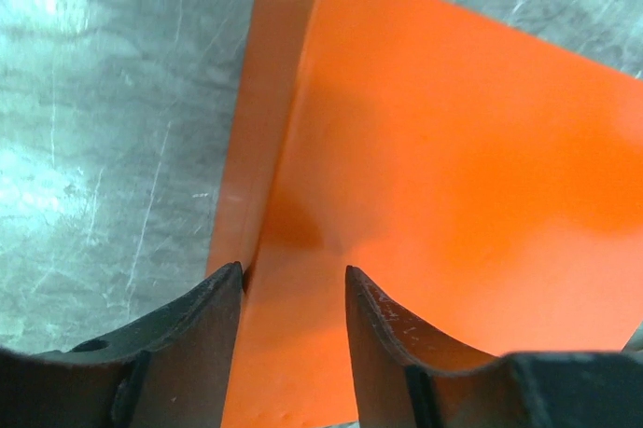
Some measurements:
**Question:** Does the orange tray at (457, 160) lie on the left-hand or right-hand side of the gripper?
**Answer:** right

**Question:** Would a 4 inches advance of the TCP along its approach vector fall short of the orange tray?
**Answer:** no

